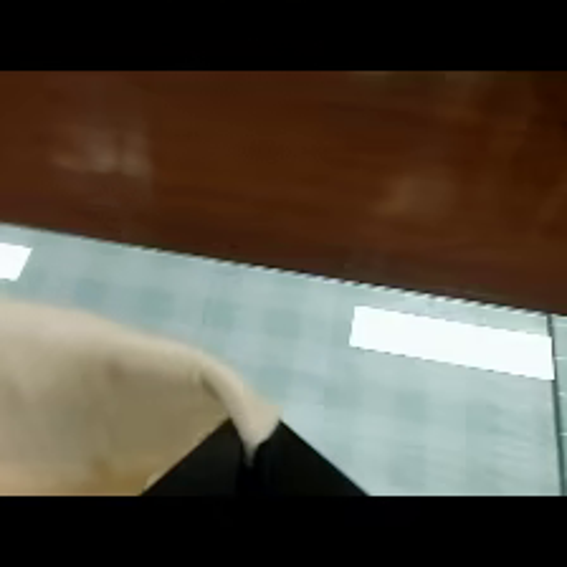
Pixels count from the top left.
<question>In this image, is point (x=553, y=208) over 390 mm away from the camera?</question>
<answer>Yes.</answer>
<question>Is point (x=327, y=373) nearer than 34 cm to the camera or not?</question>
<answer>No.</answer>
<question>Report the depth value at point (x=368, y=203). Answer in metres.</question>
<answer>0.769 m.</answer>
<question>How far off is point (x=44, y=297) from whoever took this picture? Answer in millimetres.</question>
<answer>682 mm.</answer>
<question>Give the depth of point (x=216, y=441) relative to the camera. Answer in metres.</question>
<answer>0.167 m.</answer>
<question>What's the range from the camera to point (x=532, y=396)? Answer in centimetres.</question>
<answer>64.3 cm.</answer>
